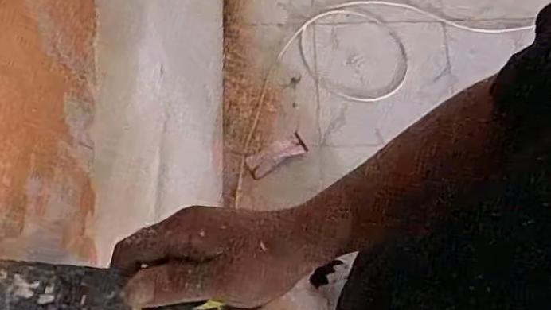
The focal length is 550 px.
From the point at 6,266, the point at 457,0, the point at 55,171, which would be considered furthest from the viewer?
the point at 457,0

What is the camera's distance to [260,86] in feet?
5.218

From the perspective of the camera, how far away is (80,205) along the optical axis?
0.422m

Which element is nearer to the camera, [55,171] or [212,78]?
[55,171]

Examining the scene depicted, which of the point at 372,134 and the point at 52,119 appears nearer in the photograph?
the point at 52,119

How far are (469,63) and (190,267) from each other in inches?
56.37

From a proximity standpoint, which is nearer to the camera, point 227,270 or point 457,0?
point 227,270

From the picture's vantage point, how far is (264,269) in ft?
1.162

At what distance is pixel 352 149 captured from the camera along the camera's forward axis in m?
1.538

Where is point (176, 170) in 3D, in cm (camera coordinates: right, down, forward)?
(-24.0, 3.8, 133.2)

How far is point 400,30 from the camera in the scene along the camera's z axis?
1658 millimetres

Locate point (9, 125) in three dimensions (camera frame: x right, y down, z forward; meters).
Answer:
(-0.151, -0.016, 0.312)

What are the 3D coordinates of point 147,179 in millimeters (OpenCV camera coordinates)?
(-301, 57, 1298)

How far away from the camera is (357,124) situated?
5.131ft

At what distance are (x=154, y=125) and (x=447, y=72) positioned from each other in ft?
2.817

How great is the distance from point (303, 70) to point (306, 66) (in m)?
0.014

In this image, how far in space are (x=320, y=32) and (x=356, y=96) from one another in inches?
8.93

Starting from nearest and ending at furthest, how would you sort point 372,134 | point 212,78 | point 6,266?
point 6,266, point 212,78, point 372,134

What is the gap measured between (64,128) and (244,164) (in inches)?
43.58

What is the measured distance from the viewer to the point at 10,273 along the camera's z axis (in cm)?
28.8

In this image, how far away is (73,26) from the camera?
1.382 ft

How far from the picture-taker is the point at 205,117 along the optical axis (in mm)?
1338

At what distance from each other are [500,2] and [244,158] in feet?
3.400
